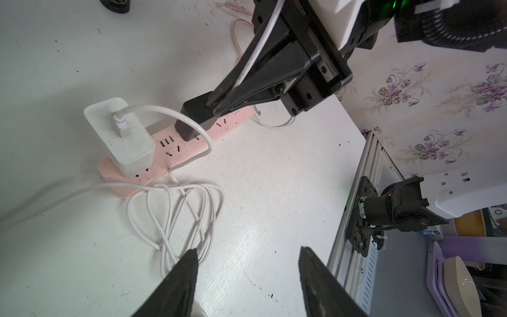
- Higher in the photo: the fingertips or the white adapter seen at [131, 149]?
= the white adapter seen at [131, 149]
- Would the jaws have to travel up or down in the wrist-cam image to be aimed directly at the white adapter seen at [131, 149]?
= up
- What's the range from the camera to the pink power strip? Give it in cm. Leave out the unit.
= 22.6
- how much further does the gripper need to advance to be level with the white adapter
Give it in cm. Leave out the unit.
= 7.6
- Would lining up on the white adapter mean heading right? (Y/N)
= N
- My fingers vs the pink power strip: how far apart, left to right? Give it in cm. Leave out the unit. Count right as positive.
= -9.5
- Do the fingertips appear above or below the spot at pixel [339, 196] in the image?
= below
